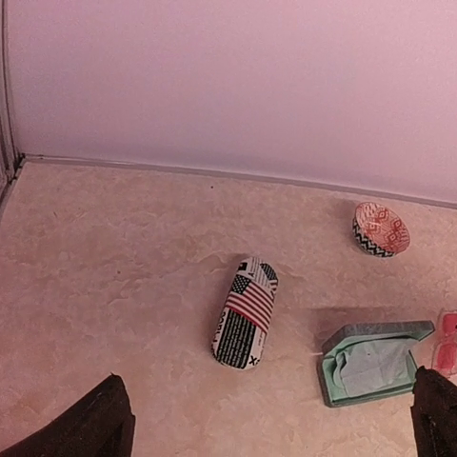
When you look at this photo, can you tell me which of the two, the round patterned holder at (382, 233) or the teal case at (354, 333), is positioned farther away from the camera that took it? I'd go with the round patterned holder.
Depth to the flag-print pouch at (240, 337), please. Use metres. Depth: 0.374m.
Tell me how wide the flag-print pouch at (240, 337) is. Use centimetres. About 6.0cm, judging by the image.
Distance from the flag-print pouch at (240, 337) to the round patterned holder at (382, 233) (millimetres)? Around 375mm.
